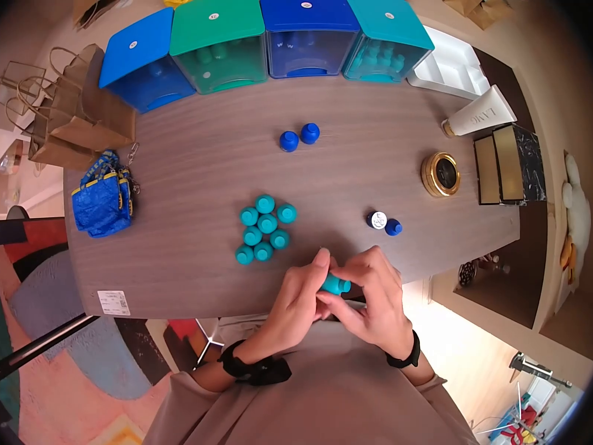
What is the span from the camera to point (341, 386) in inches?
10.24

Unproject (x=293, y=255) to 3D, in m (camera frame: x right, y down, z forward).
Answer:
(-0.004, 0.047, 0.329)

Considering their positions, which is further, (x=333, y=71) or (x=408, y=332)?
(x=333, y=71)

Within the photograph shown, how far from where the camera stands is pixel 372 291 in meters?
0.202

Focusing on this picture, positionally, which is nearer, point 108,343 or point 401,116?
point 401,116

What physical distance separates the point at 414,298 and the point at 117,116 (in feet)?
4.533

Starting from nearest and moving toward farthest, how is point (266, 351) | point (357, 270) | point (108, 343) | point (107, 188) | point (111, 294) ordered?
1. point (357, 270)
2. point (266, 351)
3. point (107, 188)
4. point (111, 294)
5. point (108, 343)

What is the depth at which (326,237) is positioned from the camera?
330 mm

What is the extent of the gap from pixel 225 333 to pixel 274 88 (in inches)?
19.00

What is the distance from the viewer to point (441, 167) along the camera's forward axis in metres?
0.306

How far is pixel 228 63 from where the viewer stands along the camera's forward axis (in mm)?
296

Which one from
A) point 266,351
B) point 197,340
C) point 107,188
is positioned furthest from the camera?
point 197,340

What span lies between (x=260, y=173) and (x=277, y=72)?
170 mm

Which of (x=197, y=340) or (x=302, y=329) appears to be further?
(x=197, y=340)

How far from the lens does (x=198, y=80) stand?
0.969ft

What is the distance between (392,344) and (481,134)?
42.6 centimetres

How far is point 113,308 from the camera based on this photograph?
306 mm

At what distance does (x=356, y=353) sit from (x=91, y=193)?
0.538 meters

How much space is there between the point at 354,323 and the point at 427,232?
21.4cm

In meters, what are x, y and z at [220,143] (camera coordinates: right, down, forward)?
(-0.112, -0.117, 0.309)

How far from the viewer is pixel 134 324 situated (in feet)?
1.810

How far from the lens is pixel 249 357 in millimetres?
240

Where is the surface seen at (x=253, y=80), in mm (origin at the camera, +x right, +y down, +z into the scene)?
(-63, -222, 301)
